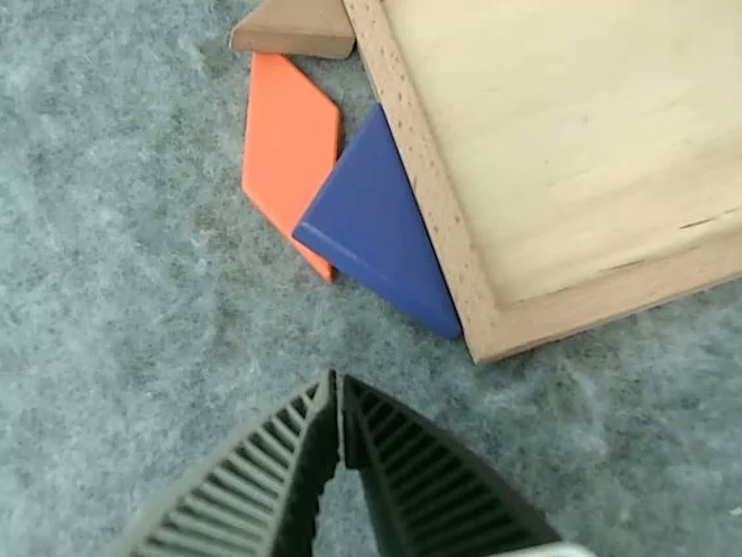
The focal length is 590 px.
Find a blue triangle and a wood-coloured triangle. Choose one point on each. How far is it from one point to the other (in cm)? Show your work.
Blue triangle: pixel (372, 222), depth ≈ 13.5 cm
Wood-coloured triangle: pixel (293, 26), depth ≈ 15.2 cm
Gap in the image plane ≈ 5.6 cm
Depth gap = 15.2 − 13.5 = 1.7 cm
Straight-line distance = √(gap in the image plane² + depth gap²) = √(5.6² + 1.7²) = 5.9 cm
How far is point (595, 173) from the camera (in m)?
0.141
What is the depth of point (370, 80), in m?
0.151
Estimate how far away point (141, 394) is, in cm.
14.0
